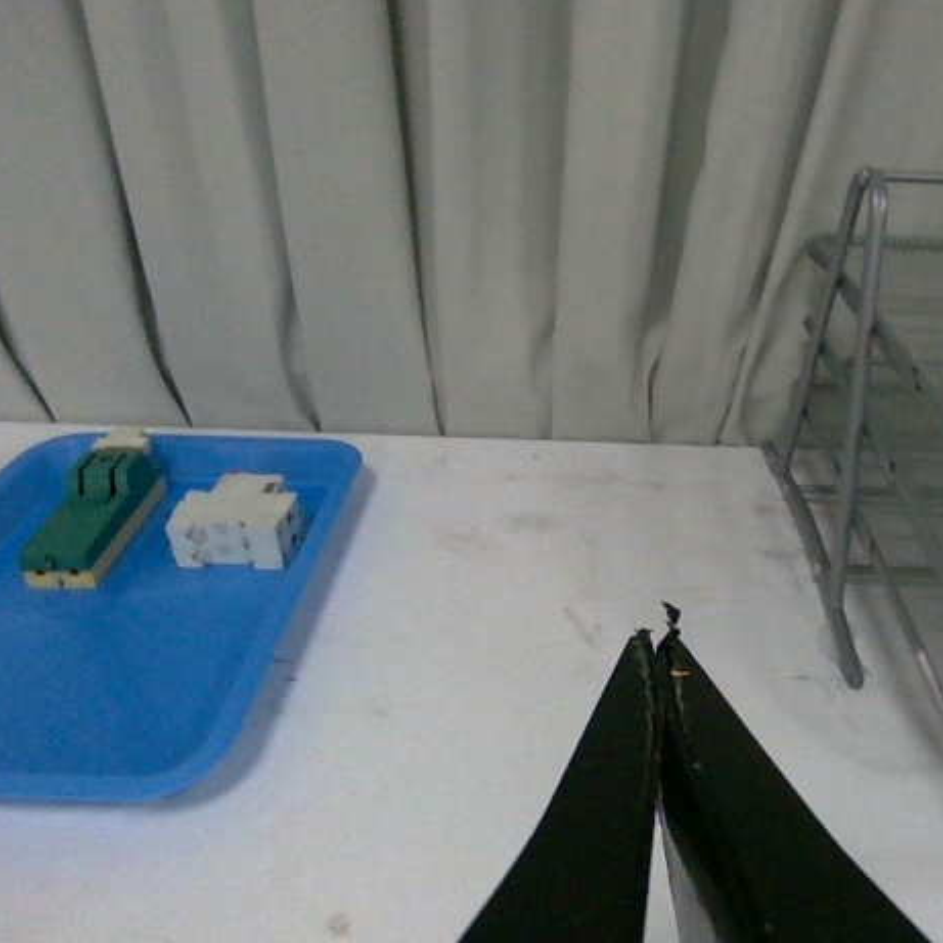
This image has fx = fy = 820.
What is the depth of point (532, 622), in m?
0.524
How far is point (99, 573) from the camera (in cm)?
53.9
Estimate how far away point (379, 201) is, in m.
0.585
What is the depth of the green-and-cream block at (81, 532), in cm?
58.0
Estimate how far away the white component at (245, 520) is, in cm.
53.2
